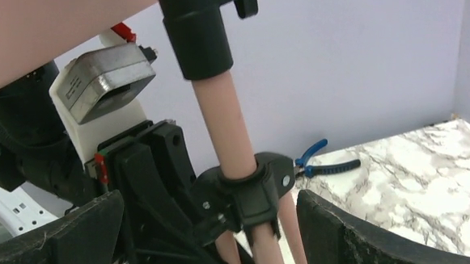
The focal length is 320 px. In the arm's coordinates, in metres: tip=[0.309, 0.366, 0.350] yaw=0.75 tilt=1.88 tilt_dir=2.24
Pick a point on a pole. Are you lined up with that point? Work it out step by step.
Pole: pixel (222, 120)
Where the gripper would land, going straight down: below the image
Gap right in the image ≈ 0.015 m
Gap up in the image ≈ 0.018 m
Image right, in the arm's axes = (cos(yaw), sin(yaw)) = (cos(0.75), sin(0.75)) = (0.732, 0.682)
Image up, in the arm's axes = (-sin(yaw), cos(yaw)) = (-0.682, 0.732)
Move = gap right * image right + gap up * image up = 0.015 * (0.732, 0.682) + 0.018 * (-0.682, 0.732) = (-0.001, 0.023) m
Target = tip + move = (0.309, 0.366) + (-0.001, 0.023) = (0.308, 0.389) m
Distance to move = sqrt((-0.001)^2 + 0.023^2) = 0.023 m
Lined up (within 0.02 m)? 0.023 >= 0.02, so no
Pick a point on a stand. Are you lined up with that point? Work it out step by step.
Stand: pixel (263, 194)
Where the gripper would land, going straight down: below the image
Gap right in the image ≈ 0.025 m
Gap up in the image ≈ 0.009 m
Image right, in the arm's axes = (cos(yaw), sin(yaw)) = (cos(0.75), sin(0.75)) = (0.732, 0.682)
Image up, in the arm's axes = (-sin(yaw), cos(yaw)) = (-0.682, 0.732)
Move = gap right * image right + gap up * image up = 0.025 * (0.732, 0.682) + 0.009 * (-0.682, 0.732) = (0.012, 0.024) m
Target = tip + move = (0.309, 0.366) + (0.012, 0.024) = (0.321, 0.390) m
Distance to move = sqrt(0.012^2 + 0.024^2) = 0.027 m
Lined up (within 0.02 m)? 0.027 >= 0.02, so no
